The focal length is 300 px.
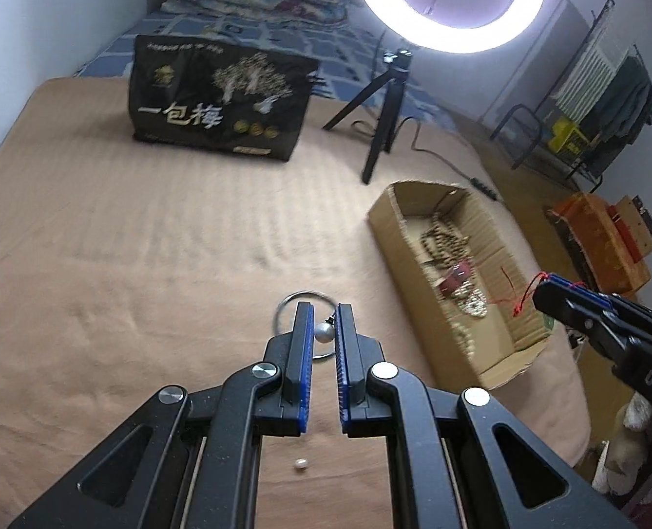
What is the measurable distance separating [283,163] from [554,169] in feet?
9.433

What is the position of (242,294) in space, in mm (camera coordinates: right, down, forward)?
(-78, 29, 275)

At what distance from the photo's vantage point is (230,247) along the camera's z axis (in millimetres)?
296

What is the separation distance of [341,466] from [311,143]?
1.396 ft

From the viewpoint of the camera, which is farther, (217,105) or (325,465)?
(217,105)

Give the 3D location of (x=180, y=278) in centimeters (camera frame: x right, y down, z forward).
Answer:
(-13.7, 1.5, 25.9)

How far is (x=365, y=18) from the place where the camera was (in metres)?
1.170

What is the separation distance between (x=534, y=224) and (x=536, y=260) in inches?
11.55

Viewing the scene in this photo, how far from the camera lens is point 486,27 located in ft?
0.838

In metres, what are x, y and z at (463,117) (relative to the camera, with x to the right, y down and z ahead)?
(0.991, -1.026, 1.794)

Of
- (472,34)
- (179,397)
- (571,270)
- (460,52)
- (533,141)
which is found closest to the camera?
(179,397)

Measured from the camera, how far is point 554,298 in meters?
0.129

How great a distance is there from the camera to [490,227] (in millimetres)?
383

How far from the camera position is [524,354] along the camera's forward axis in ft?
1.029

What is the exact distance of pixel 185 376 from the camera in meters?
0.218

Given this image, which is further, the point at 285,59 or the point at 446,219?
the point at 446,219

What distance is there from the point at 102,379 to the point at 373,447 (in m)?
0.243

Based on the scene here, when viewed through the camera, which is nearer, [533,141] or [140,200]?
[140,200]

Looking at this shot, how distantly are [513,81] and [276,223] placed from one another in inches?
88.56

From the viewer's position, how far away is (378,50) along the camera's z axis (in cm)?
99.3

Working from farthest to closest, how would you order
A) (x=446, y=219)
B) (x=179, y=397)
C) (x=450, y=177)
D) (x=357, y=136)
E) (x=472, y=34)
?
(x=450, y=177) > (x=357, y=136) > (x=446, y=219) > (x=472, y=34) > (x=179, y=397)

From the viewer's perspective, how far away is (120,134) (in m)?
0.313

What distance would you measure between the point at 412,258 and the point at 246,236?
0.175m
